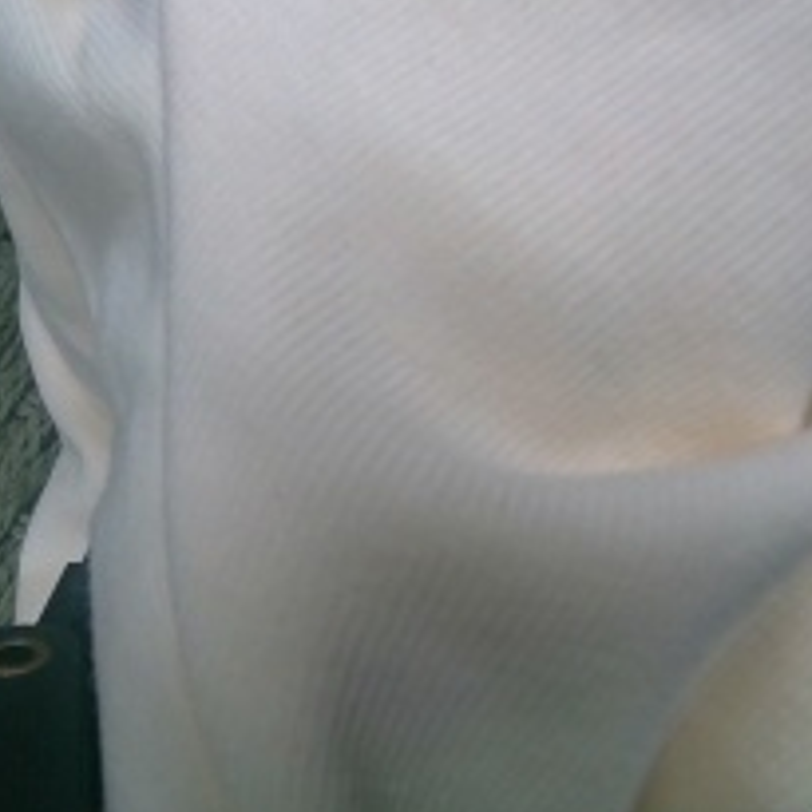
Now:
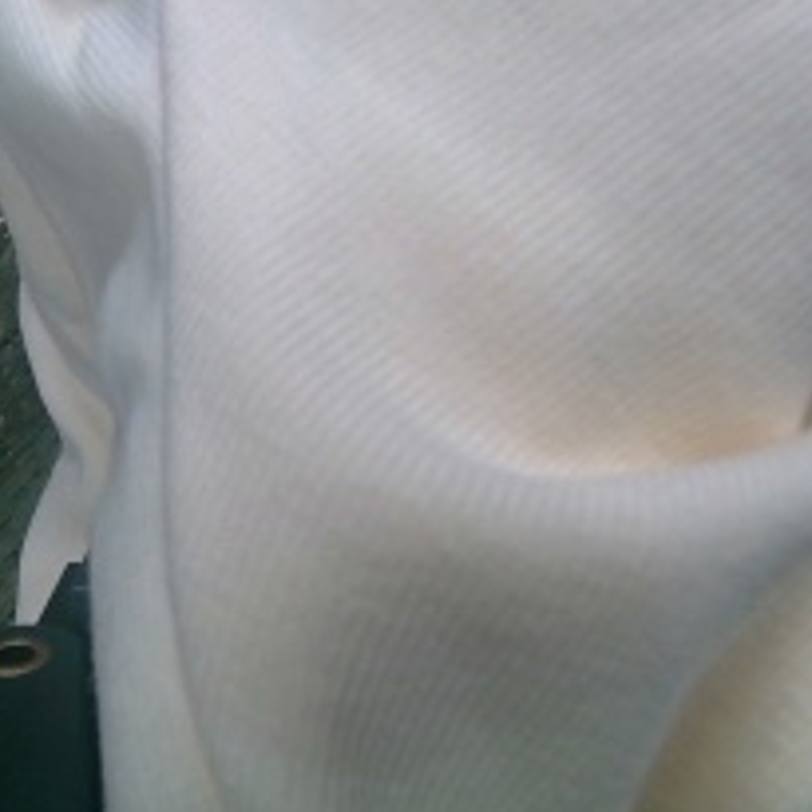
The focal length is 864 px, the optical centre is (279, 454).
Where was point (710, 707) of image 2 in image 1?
moved
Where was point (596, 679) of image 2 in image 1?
moved
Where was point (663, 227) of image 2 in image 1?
moved
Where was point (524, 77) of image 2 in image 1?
moved
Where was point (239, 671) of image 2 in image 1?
moved
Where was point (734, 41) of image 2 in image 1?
moved
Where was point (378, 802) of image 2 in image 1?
moved
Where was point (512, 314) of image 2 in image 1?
moved
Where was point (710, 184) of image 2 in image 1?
moved
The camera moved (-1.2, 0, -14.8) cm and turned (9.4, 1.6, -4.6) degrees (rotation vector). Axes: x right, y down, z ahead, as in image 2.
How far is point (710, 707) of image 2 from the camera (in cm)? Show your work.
Match in image 1: it moved, so can't triangulate
Depth ≈ 5.8 cm
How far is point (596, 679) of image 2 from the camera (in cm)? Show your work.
Match in image 1: it moved, so can't triangulate
Depth ≈ 5.3 cm
